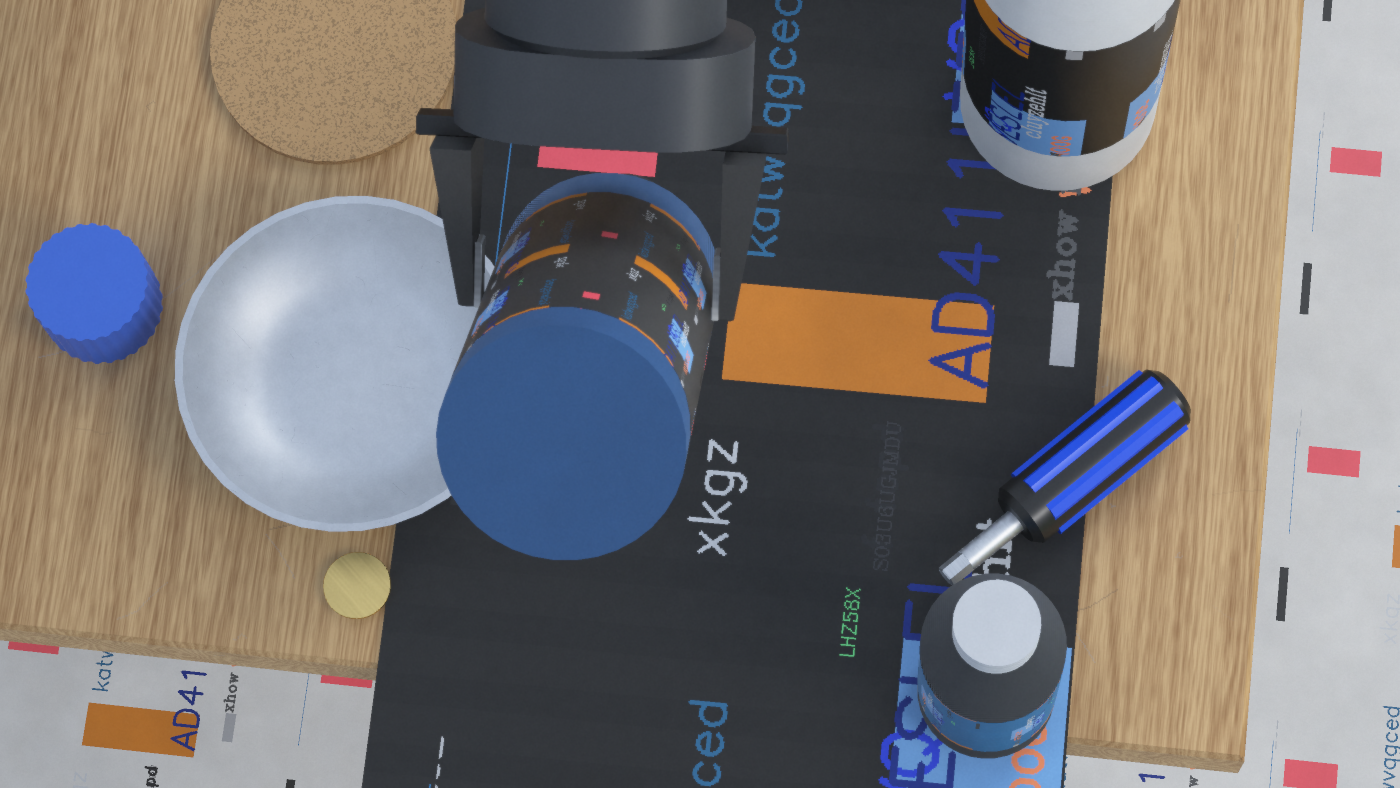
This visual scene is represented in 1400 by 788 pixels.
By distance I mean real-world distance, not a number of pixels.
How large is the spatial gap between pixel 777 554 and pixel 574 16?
0.415m

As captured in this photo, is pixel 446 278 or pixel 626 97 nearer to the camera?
pixel 626 97

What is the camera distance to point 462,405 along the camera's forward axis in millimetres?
978

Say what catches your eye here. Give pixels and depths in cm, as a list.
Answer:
- cap [94, 293]: 139.2 cm
- screwdriver [1081, 466]: 136.1 cm

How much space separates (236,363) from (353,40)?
0.140 metres

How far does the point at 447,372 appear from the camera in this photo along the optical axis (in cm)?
140.5

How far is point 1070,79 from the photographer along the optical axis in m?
1.300

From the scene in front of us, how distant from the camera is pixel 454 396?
0.977 meters

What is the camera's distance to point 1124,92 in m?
1.326

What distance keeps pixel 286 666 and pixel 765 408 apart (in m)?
0.207

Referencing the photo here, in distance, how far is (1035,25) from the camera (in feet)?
4.136

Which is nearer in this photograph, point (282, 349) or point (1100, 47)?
point (1100, 47)

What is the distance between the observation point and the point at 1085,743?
4.471 feet

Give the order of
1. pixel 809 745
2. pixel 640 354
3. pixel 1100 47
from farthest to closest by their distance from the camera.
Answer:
pixel 809 745 → pixel 1100 47 → pixel 640 354

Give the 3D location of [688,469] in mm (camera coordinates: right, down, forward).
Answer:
(-4, 29, 1395)

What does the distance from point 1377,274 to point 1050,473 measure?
100.6cm

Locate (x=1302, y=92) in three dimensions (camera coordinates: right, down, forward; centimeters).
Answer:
(38.4, -19.2, 235.0)

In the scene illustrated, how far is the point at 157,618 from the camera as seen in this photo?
54.70 inches
